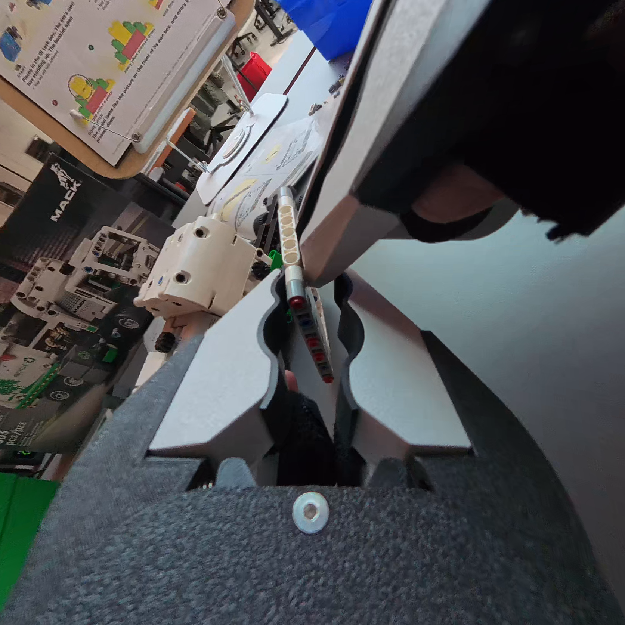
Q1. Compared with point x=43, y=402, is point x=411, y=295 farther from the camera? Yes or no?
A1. no

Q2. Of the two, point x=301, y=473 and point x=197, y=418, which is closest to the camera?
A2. That's point x=197, y=418.

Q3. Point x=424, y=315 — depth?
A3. 17.0 cm or so.

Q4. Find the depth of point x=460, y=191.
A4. About 6.7 cm from the camera.

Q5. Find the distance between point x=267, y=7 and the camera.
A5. Estimated at 424.3 cm.

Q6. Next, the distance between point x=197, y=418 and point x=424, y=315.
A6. They're about 13.6 cm apart.

